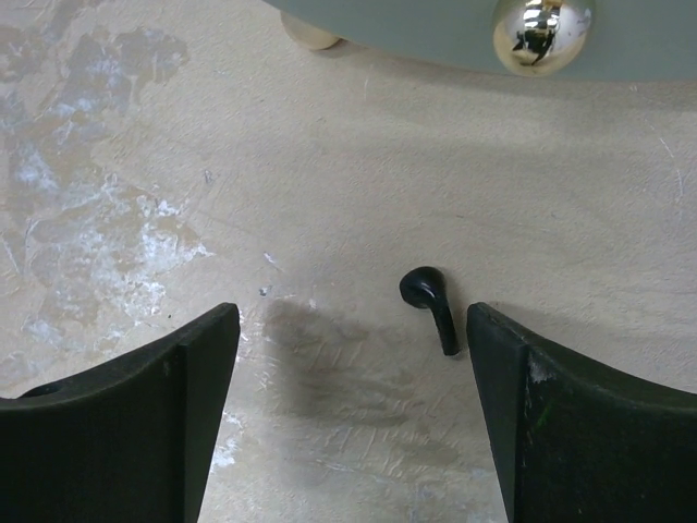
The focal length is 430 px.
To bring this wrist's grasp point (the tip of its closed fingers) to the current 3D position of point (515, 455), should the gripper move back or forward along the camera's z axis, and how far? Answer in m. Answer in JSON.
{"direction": "back", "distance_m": 0.045}

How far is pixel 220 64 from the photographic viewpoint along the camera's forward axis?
0.592 feet

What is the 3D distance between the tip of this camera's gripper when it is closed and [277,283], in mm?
36

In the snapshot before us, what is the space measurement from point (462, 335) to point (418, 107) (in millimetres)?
87

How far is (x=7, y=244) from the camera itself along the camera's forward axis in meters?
0.192

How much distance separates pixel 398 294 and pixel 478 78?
8.7 centimetres

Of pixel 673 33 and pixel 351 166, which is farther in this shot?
pixel 351 166

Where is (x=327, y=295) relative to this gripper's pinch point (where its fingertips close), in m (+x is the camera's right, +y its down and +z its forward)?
(-0.010, -0.005, 0.014)

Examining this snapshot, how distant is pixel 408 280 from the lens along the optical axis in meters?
0.157

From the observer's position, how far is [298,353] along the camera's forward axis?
0.163 metres

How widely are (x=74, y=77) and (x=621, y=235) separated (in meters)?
0.238

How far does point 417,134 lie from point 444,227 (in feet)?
0.122

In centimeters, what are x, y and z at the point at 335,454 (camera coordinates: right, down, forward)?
(-0.7, 6.9, 15.8)

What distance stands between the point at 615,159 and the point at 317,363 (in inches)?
5.13

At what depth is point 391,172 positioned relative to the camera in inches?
6.43

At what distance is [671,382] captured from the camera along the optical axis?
140mm

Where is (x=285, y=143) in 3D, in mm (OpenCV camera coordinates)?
(-28, -50, 172)

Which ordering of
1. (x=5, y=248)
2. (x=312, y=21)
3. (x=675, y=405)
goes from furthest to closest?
(x=5, y=248), (x=312, y=21), (x=675, y=405)

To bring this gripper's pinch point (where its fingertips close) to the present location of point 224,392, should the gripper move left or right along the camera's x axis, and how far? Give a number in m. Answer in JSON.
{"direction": "left", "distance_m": 0.040}

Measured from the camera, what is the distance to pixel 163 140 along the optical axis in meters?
0.182

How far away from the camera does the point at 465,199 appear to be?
0.517 ft

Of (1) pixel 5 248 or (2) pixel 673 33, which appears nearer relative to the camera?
(2) pixel 673 33

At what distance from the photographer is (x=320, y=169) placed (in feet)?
0.552

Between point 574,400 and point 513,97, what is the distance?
120 millimetres

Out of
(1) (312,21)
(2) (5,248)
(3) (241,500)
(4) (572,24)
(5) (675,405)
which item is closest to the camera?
(5) (675,405)

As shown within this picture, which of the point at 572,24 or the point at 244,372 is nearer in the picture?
the point at 572,24

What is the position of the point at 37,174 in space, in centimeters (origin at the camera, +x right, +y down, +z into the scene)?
(-14.5, -4.2, 19.2)
